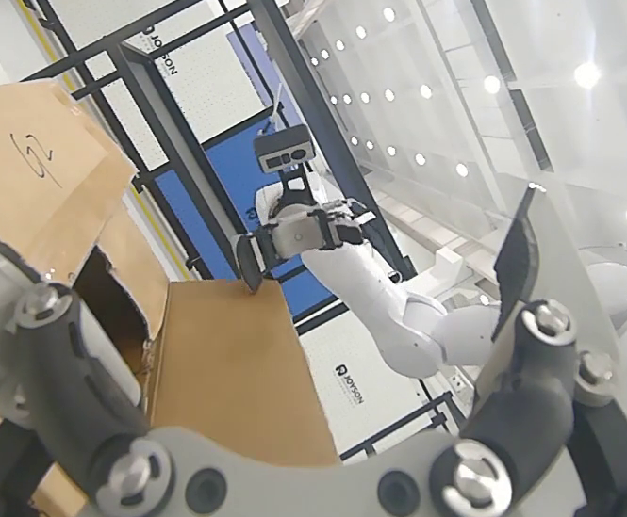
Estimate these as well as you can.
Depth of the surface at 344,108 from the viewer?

696 cm

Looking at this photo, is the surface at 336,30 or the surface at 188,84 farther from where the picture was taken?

The surface at 336,30

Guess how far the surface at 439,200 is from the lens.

755 cm

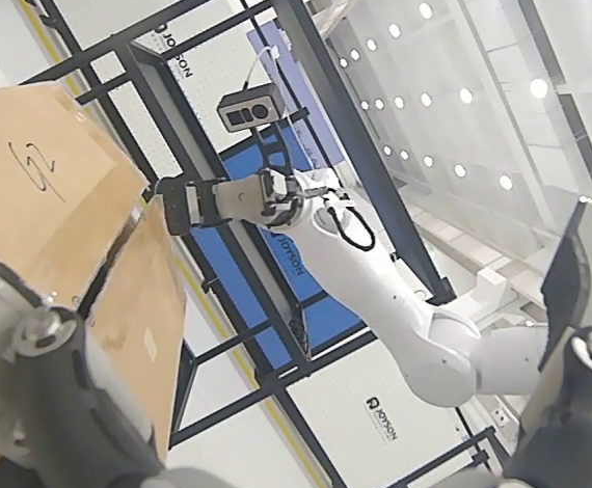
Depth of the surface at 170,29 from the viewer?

286 cm

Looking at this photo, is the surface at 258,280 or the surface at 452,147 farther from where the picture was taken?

The surface at 452,147

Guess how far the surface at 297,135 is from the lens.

310 cm

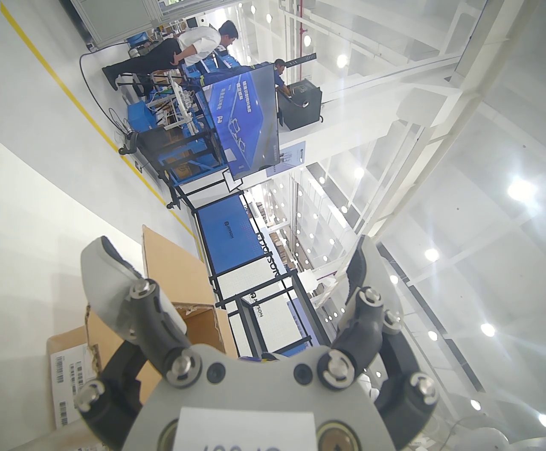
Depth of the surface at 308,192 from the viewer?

676 cm

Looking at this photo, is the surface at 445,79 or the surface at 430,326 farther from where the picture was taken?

The surface at 430,326

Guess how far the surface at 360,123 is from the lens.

400 cm

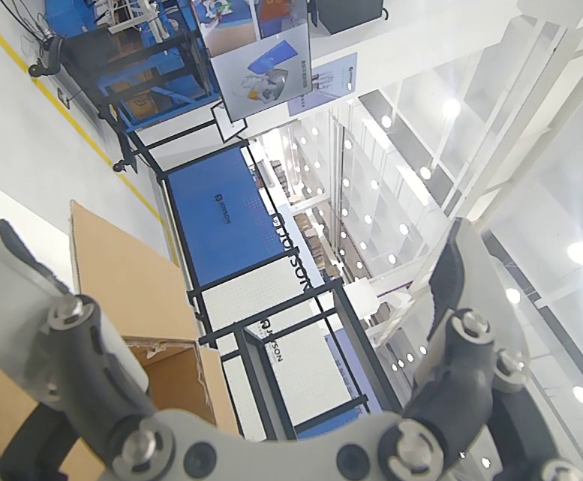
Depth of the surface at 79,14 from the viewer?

253 cm

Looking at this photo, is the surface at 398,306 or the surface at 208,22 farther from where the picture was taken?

The surface at 398,306

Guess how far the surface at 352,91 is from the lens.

417 cm

